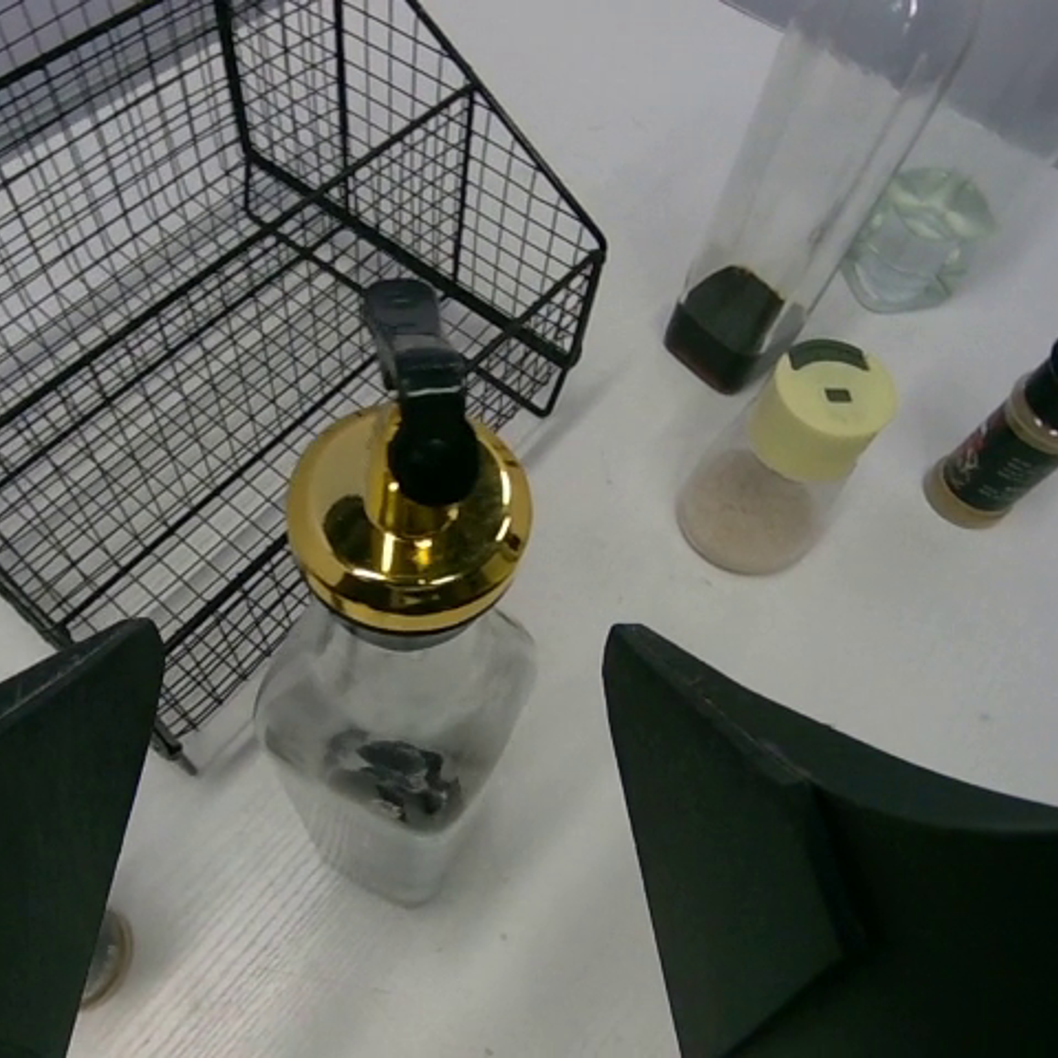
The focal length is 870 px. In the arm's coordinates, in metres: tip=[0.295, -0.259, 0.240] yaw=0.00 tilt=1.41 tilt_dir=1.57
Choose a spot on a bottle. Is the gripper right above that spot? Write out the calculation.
Bottle: pixel (406, 684)
Where the gripper would land: (382, 640)
Offset right in the picture ~ 0.004 m
Offset up in the picture ~ -0.004 m
Picture right, in the arm's axes = (cos(yaw), sin(yaw)) = (cos(0.00), sin(0.00)) = (1.000, 0.000)
Picture up, in the arm's axes = (-sin(yaw), cos(yaw)) = (0.000, 1.000)
Move = offset right * picture right + offset up * picture up = 0.004 * (1.000, 0.000) + (-0.004) * (0.000, 1.000) = (0.004, -0.004) m
New position = tip + move = (0.295, -0.259) + (0.004, -0.004) = (0.299, -0.263) m
Distance to move = sqrt(0.004**2 + (-0.004)**2) = 0.006 m
Lined up (within 0.02 m)? 0.006 < 0.02, so yes
